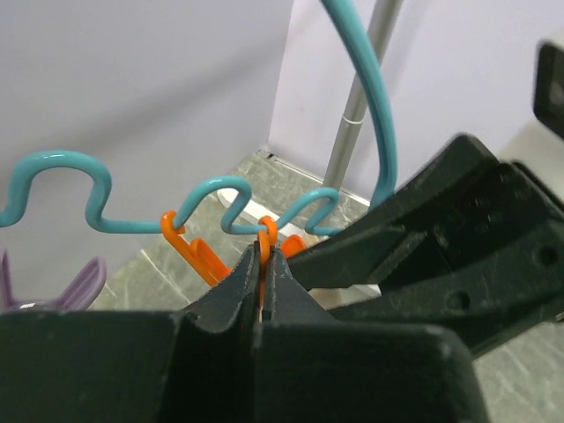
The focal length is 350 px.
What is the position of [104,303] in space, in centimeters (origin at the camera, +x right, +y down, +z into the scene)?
(-22.6, 11.5, 43.9)

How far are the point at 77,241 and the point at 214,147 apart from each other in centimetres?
26.5

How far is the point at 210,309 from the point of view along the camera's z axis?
0.263 feet

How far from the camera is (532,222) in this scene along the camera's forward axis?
5.29 inches

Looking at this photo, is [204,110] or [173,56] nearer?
[173,56]

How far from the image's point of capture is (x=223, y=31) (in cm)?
46.4

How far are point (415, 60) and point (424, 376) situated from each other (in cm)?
61.7

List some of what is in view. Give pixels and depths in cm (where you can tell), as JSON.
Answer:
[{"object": "orange clip", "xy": [266, 234], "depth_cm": 15.4}, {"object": "purple clip", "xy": [75, 285]}]

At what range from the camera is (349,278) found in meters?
0.19

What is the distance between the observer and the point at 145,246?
20.21 inches

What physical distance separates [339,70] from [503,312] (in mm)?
570

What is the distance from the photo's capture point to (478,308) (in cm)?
12.6

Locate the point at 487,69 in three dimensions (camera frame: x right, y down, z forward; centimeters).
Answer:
(31.0, -21.7, 51.1)

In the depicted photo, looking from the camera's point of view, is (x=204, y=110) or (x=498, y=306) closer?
(x=498, y=306)

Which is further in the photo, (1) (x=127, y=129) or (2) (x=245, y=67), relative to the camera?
(2) (x=245, y=67)

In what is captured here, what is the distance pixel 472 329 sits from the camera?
5.44 inches

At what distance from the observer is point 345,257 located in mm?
172

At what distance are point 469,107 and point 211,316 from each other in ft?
1.99
